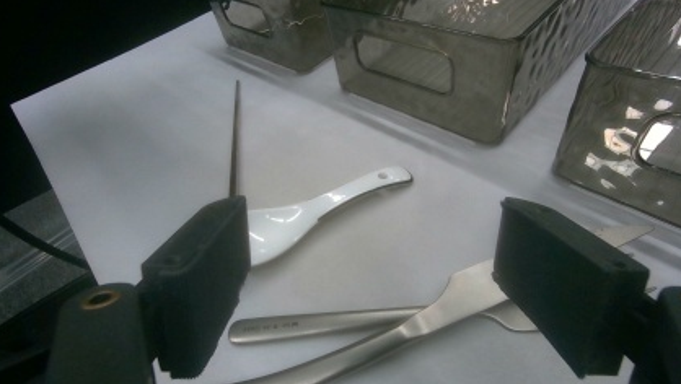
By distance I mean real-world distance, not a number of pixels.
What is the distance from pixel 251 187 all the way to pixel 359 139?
0.088 m

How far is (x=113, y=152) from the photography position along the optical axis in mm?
318

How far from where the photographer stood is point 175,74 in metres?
0.397

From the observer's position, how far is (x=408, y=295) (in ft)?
0.602

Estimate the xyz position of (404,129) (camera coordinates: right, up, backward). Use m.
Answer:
(0.049, 0.048, -0.269)

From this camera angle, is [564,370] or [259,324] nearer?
[564,370]

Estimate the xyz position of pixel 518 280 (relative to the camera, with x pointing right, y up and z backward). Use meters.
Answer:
(0.045, -0.022, -0.088)

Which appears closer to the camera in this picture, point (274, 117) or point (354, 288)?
point (354, 288)

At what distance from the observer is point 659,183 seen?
171 mm

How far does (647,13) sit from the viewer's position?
0.679ft

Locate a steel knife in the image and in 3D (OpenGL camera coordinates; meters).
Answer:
(321, 327), at (-0.009, -0.068, -0.177)

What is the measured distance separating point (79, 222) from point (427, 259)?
10.01 inches

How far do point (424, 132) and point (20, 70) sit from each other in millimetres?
986

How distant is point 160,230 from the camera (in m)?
0.244

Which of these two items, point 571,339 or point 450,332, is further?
point 450,332

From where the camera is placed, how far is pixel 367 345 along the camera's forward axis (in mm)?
164

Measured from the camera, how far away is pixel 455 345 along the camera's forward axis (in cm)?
16.3

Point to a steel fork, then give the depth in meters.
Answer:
[452,311], 0.167 meters

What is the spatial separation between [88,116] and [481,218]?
0.393m
